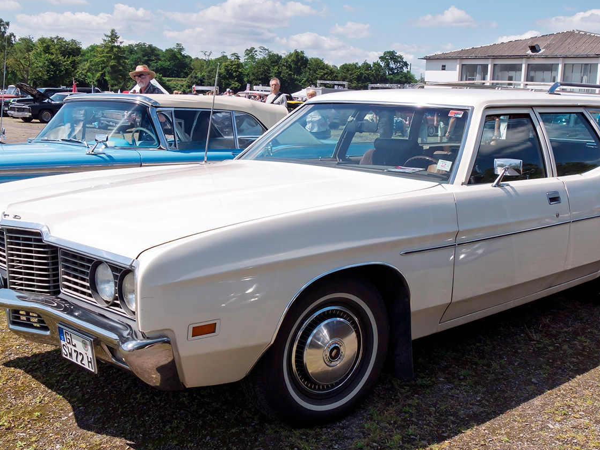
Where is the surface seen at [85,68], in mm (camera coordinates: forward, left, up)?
(78369, 25748, 18795)

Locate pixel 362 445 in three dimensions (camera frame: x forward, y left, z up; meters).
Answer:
(2.94, -0.29, -1.01)

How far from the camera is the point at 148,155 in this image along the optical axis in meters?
6.08

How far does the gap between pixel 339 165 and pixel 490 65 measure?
47143mm

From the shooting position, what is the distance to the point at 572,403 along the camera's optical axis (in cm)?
339

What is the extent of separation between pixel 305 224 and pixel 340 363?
750 mm

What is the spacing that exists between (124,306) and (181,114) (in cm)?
416

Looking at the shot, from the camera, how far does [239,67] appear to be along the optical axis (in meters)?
47.9

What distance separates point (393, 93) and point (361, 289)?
1.67 m

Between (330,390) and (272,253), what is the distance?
0.86 metres

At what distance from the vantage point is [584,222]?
4126 mm

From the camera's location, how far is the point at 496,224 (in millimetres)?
3529

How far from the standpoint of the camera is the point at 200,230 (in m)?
2.59

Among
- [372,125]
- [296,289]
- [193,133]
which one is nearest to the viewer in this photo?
[296,289]

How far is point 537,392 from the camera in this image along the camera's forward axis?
3.51 m

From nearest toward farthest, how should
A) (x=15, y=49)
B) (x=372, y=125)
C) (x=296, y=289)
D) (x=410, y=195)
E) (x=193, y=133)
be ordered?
1. (x=296, y=289)
2. (x=410, y=195)
3. (x=372, y=125)
4. (x=193, y=133)
5. (x=15, y=49)

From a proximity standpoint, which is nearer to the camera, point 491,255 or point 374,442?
point 374,442

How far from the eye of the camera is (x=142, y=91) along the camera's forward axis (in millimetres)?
7940

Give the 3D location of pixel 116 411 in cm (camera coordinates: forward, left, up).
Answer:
(326, 92, -93)

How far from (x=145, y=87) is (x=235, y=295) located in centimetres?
592

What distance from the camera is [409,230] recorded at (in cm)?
315

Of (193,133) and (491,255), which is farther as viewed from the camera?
(193,133)

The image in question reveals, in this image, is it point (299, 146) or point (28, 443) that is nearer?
point (28, 443)
